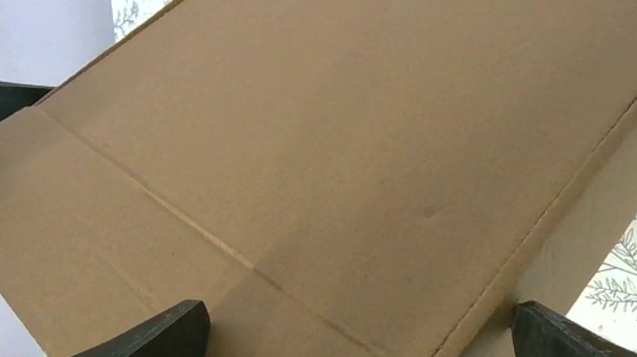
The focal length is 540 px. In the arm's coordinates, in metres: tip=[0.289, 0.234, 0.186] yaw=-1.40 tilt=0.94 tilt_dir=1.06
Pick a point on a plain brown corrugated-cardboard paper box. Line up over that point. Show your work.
Plain brown corrugated-cardboard paper box: at (358, 154)
Spot straight below the gripper: (358, 306)
Offset right in the picture ≈ -0.036 m
Offset up in the picture ≈ 0.034 m
Picture right, in the arm's axes = (cos(yaw), sin(yaw)) = (cos(-1.40), sin(-1.40)) = (0.170, -0.985)
Picture up, in the arm's axes = (-sin(yaw), cos(yaw)) = (0.985, 0.170)
Move = offset right × picture right + offset up × picture up = -0.036 × (0.170, -0.985) + 0.034 × (0.985, 0.170) = (0.027, 0.041) m
Target = tip + move = (0.289, 0.234) + (0.027, 0.041) = (0.316, 0.275) m
Length of the move = √(0.027² + 0.041²) = 0.049 m
Lined up before the move (within 0.02 m)? 0.049 ≥ 0.02, so no
